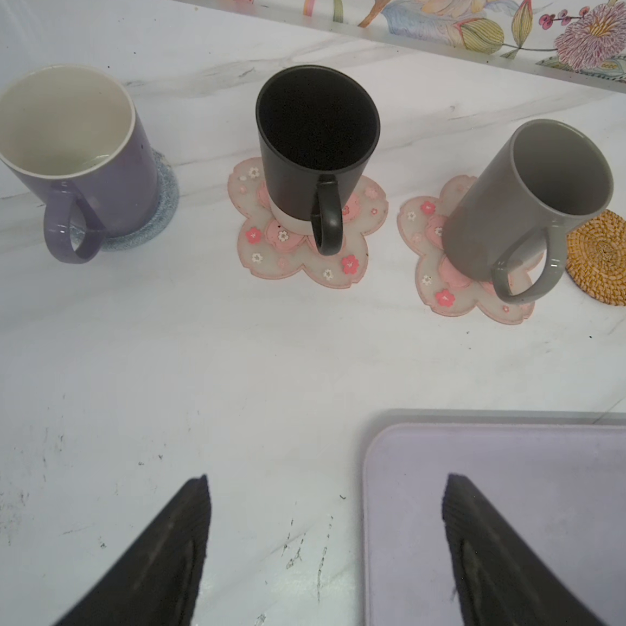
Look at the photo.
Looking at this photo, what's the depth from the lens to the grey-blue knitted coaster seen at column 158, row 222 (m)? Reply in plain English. The grey-blue knitted coaster seen at column 158, row 222 appears at a camera distance of 0.318 metres.
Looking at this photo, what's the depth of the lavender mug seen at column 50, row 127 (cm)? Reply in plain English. In this image, the depth of the lavender mug seen at column 50, row 127 is roughly 26.8 centimetres.
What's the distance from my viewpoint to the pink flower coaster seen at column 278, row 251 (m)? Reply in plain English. The camera sees the pink flower coaster seen at column 278, row 251 at a depth of 0.328 metres.
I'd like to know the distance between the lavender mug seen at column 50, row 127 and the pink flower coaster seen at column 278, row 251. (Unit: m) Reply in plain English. Straight-line distance, the lavender mug seen at column 50, row 127 to the pink flower coaster seen at column 278, row 251: 0.187 metres.
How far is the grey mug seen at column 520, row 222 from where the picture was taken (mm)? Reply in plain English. Relative to the camera, the grey mug seen at column 520, row 222 sits at a depth of 267 millimetres.
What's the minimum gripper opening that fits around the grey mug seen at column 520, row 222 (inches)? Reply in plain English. The grey mug seen at column 520, row 222 is approximately 2.9 inches in width.
